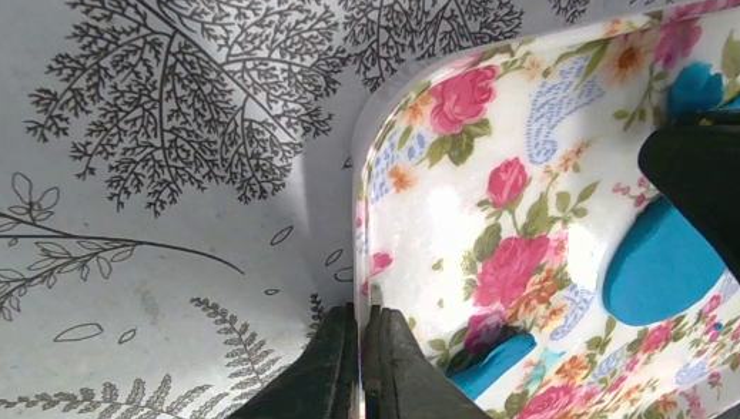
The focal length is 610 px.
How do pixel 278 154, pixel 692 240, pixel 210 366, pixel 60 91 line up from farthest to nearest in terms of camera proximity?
pixel 692 240
pixel 210 366
pixel 278 154
pixel 60 91

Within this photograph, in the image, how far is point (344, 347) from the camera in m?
0.109

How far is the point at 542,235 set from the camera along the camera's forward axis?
16.8 centimetres

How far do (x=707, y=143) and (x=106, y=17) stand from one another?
5.06 inches

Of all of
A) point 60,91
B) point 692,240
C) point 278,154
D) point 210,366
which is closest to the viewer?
point 60,91

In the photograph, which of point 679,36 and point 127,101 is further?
point 679,36

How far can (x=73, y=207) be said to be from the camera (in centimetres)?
10.5

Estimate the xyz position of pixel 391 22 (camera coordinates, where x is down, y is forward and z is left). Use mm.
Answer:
(-35, 116, -4)

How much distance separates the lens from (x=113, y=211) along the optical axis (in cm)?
10.9

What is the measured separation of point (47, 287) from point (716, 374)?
295 millimetres

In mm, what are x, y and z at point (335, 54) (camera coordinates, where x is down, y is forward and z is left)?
(-28, 114, 6)

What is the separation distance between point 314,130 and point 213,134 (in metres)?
0.020

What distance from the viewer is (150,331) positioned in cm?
12.6

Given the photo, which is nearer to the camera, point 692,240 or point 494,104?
point 494,104

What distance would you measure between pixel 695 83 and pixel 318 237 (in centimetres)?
10.8

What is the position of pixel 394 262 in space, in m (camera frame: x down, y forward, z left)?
(0.013, 0.145, -0.006)

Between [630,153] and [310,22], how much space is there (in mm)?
102

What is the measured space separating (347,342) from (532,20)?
0.254 feet

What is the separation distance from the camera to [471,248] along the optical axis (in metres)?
0.156

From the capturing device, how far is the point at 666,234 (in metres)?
0.189

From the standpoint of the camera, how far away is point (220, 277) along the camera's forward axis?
0.419 feet

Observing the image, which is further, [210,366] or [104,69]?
[210,366]

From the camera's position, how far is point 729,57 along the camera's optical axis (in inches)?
6.54
